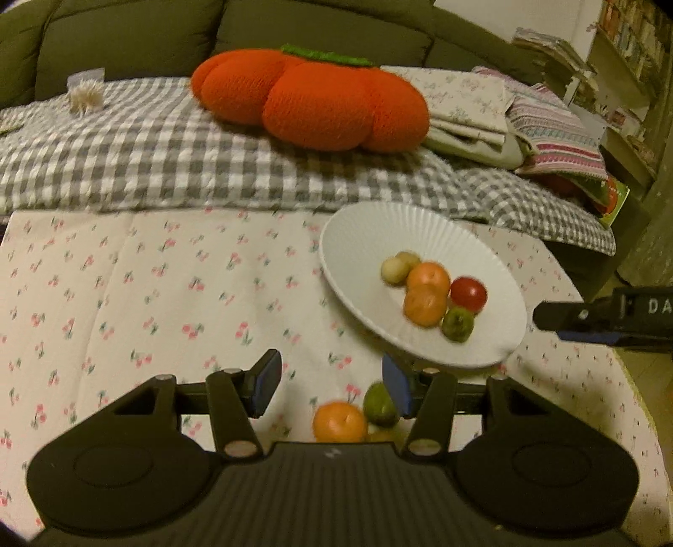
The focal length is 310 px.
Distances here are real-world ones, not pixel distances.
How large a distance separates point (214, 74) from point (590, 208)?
939mm

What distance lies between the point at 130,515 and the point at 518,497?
0.07m

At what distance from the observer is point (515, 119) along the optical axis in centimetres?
55.6

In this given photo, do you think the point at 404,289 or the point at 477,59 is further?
the point at 477,59

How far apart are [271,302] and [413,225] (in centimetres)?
18.5

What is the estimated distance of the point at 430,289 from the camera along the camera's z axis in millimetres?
247

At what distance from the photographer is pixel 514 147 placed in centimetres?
52.3

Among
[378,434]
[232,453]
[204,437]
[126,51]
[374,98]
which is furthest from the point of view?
[126,51]

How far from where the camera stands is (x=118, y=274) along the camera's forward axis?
23.5 centimetres

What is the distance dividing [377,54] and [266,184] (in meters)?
0.63

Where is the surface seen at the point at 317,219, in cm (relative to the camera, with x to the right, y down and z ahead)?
(-1.7, -7.1, 34.5)

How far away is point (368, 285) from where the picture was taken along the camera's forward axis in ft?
0.90

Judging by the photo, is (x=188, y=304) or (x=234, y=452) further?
(x=188, y=304)

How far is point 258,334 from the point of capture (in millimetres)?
228

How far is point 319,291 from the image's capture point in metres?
0.28

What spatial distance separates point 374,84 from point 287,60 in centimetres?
11.6

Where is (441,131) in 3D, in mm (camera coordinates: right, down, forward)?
(212, -298, 536)

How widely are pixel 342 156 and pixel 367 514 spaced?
0.40 meters

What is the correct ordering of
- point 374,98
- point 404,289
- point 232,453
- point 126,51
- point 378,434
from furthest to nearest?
point 126,51
point 374,98
point 404,289
point 378,434
point 232,453

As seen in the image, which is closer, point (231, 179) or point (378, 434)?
point (378, 434)

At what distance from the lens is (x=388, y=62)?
26.94 inches

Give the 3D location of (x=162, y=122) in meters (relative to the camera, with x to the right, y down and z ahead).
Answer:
(-0.218, -0.206, 0.319)

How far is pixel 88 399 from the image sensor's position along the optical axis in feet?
0.51
